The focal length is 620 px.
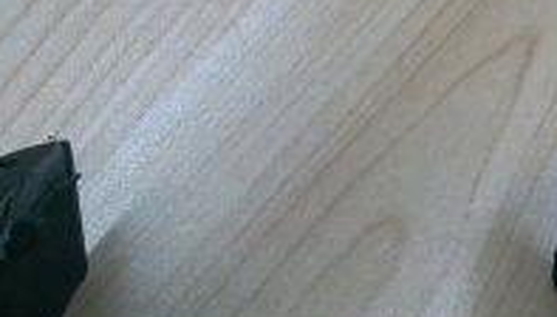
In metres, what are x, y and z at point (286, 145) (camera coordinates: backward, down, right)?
(-0.111, -0.002, 0.002)

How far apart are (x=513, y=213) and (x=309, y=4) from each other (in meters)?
0.057

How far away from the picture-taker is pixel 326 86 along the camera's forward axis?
0.117 meters

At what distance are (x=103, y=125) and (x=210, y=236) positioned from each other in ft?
0.098

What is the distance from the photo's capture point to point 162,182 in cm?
10.8

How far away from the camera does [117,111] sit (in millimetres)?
114

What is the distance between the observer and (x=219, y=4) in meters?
0.126

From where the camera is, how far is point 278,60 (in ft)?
0.393

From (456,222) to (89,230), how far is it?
0.063 m

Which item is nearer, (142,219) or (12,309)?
(12,309)

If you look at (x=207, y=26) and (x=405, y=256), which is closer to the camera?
(x=405, y=256)

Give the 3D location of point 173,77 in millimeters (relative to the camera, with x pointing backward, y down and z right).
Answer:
(-118, -15, -20)

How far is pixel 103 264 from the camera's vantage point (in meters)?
0.101

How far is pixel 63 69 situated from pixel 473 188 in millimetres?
79

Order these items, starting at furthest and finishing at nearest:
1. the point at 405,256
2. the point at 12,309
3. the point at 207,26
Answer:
the point at 207,26 > the point at 405,256 > the point at 12,309

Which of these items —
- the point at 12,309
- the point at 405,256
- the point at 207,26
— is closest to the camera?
the point at 12,309

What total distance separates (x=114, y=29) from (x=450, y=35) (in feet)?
0.218

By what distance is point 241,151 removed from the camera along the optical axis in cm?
11.0

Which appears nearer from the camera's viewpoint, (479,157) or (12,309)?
(12,309)

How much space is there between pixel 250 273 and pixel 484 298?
0.038 m

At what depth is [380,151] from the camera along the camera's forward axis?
0.111 m

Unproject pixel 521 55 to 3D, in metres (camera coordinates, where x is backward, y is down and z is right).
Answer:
(-0.121, -0.020, 0.047)

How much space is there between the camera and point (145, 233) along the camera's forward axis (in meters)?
0.103
